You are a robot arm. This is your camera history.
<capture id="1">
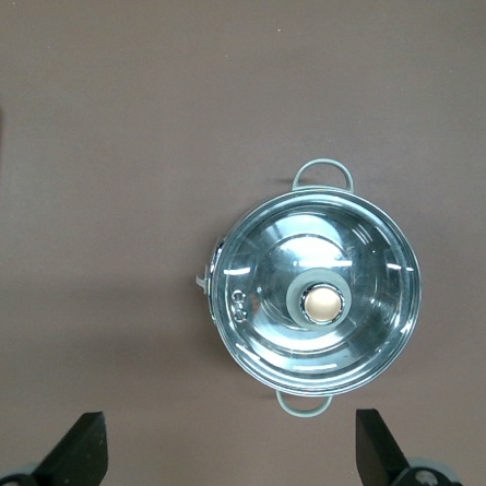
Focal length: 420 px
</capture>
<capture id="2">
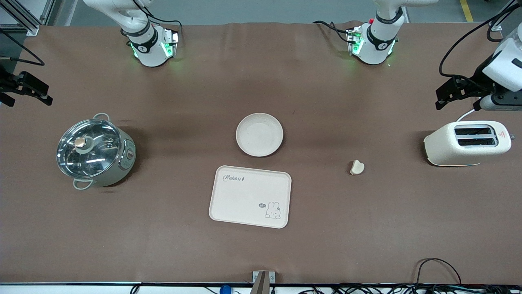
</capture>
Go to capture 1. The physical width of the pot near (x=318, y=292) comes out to 0.266 m.
